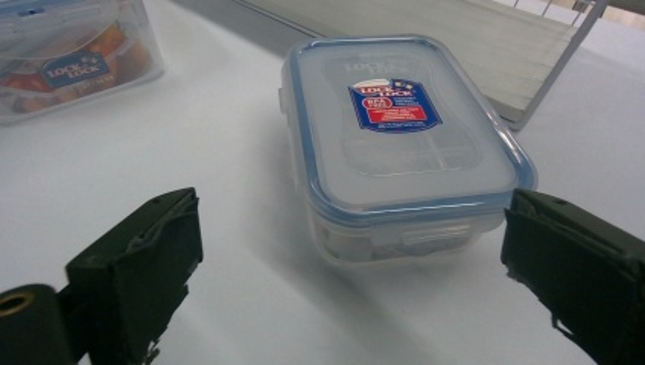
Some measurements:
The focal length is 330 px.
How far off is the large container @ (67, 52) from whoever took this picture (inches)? 7.7 in
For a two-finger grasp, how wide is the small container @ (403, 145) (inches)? 3.7 in
